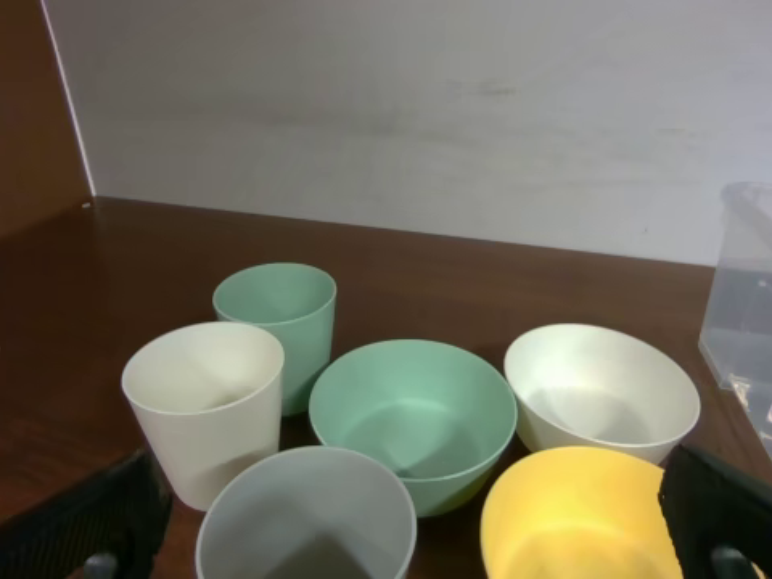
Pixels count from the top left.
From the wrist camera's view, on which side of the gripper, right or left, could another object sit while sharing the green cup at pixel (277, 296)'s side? Left.
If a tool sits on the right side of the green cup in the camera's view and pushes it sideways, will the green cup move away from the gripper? Yes.
